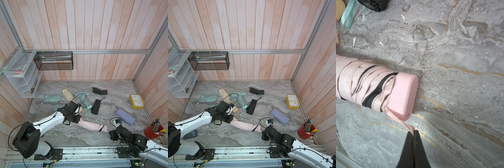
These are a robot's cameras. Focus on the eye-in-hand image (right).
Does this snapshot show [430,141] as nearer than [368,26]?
Yes

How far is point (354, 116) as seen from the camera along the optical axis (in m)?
0.18

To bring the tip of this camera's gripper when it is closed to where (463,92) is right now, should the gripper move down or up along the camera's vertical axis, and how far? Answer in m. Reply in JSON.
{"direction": "up", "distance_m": 0.041}

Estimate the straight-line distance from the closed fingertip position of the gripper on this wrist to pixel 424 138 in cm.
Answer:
3.4

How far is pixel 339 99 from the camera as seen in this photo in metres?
0.20

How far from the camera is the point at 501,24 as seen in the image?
10.1cm

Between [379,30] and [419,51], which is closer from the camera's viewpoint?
[419,51]

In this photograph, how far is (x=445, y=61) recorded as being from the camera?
0.12 metres

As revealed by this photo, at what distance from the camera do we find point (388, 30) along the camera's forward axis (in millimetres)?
160

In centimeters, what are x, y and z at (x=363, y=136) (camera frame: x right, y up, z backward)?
(-10.5, -9.0, -16.6)

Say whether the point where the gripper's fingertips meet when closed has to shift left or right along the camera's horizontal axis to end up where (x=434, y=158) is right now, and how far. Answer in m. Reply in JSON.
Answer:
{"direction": "right", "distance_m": 0.023}

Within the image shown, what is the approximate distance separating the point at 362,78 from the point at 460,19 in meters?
0.14

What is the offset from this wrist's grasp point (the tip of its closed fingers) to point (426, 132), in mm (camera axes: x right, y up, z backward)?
(14, -8, -27)

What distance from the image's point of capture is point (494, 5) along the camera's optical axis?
0.10 m

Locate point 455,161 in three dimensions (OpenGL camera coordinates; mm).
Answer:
(39, -79, -108)

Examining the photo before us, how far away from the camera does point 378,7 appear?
0.520 ft

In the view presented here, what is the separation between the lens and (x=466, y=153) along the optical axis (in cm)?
10.4

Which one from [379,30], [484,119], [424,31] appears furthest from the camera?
[379,30]

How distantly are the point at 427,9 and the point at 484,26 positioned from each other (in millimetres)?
78

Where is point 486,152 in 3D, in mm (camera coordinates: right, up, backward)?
(65, -63, -98)

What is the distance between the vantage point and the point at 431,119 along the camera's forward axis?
121 millimetres

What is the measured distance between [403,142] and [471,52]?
0.14 meters

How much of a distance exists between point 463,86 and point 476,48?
41 millimetres

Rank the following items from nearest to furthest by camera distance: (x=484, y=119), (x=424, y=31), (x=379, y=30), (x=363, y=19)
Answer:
1. (x=484, y=119)
2. (x=424, y=31)
3. (x=379, y=30)
4. (x=363, y=19)

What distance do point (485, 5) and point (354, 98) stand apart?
183mm

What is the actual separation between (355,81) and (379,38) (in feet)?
0.31

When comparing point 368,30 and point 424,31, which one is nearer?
point 424,31
